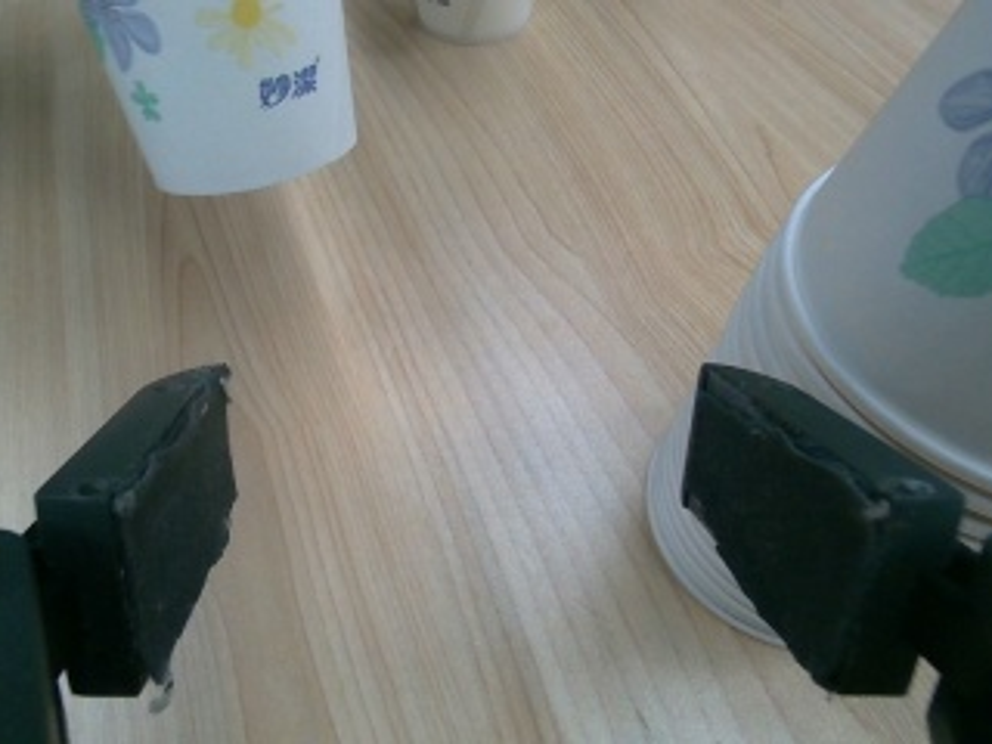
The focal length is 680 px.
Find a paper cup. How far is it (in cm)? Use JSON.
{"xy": [230, 79], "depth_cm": 14.7}
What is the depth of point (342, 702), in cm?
16.6
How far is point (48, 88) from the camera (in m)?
0.31
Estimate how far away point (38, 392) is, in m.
0.22
